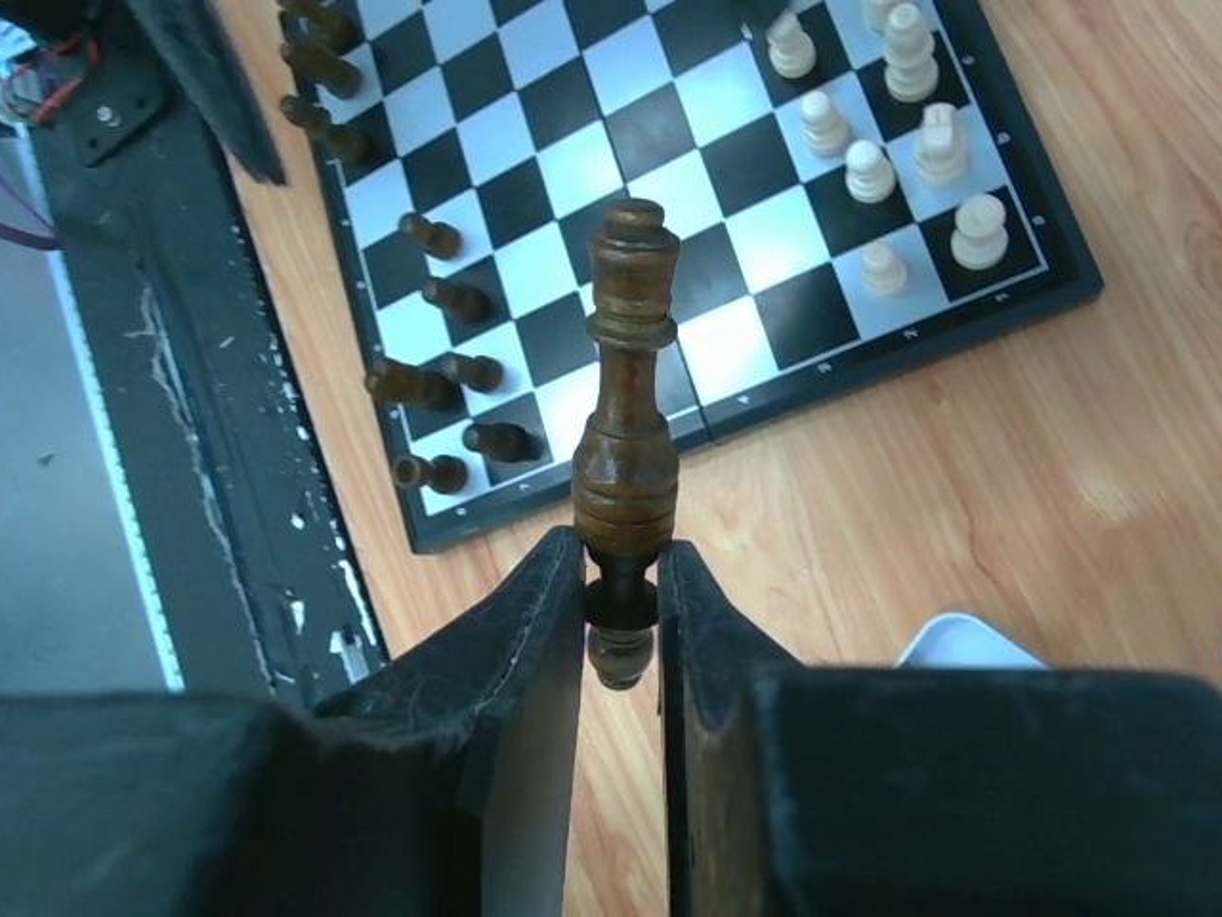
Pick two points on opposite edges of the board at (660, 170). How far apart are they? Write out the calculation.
True span ≈ 28.2 cm
Opposite edges: (347, 290), (995, 42)
Span in the image = √((995 − 347)² + (290 − 42)²) = 694 px
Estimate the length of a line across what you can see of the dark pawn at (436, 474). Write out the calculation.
True span ≈ 3.0 cm
Opposite edges: (394, 474), (466, 474)
Span in the image = 466 − 394 = 72 px
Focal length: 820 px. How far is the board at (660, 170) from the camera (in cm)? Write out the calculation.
Depth = focal length × true span / span in the image = 820 × 28.2 / 694 = 33.3 cm
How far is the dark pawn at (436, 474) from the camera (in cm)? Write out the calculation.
Depth = focal length × true span / span in the image = 820 × 3.0 / 72 = 34.2 cm
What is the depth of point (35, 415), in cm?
46.5
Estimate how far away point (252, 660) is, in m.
0.397
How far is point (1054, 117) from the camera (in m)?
0.289
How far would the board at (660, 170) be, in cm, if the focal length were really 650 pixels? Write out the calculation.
Depth = focal length × true span / span in the image = 650 × 28.2 / 694 = 26.4 cm
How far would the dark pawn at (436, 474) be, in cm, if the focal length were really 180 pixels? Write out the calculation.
Depth = focal length × true span / span in the image = 180 × 3.0 / 72 = 7.5 cm
